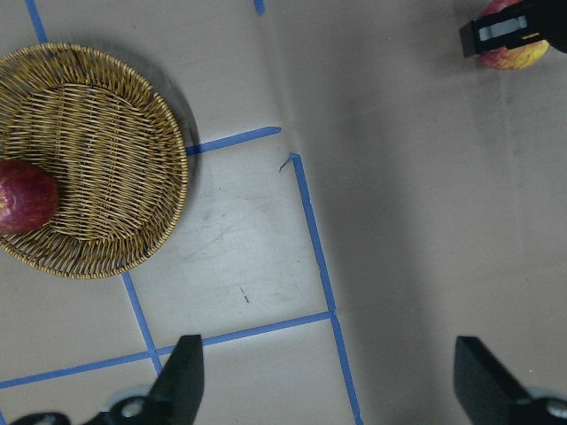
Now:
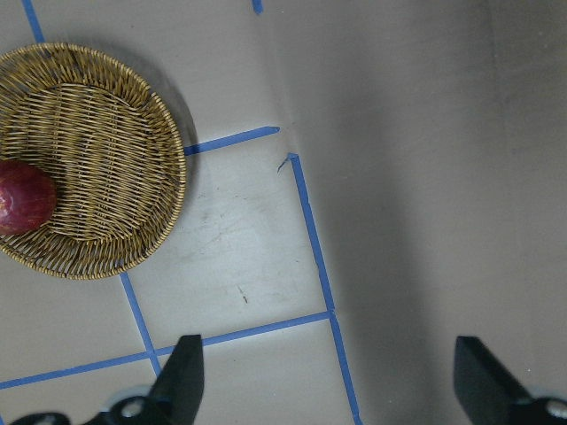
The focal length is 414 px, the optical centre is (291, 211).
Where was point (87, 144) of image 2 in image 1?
[89, 144]
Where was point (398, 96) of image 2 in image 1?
[399, 96]
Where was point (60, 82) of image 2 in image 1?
[63, 82]
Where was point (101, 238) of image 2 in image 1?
[103, 238]
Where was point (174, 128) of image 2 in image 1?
[176, 128]
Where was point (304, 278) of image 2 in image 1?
[305, 278]
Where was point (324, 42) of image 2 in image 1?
[326, 42]
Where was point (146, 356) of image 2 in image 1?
[147, 355]
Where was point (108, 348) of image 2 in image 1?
[109, 347]
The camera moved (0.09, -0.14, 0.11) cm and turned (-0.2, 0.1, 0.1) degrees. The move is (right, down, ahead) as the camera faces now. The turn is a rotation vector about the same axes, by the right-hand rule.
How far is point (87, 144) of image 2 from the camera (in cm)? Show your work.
In image 1: (89, 144)
Lens distortion: small
Corrected for the turn = (89, 144) rotated by (0.2, -0.1, -0.1) degrees = (88, 143)
Shift in x = 88 − 87 = 1 px, too small to triangulate
Estimated depth ≈ 46.6 cm
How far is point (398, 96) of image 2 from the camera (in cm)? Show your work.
In image 1: (399, 96)
Lens distortion: small
Corrected for the turn = (399, 96) rotated by (0.2, -0.1, -0.1) degrees = (398, 94)
Shift in y = 94 − 96 = -2 px, too small to triangulate
Estimated depth ≈ 45.6 cm
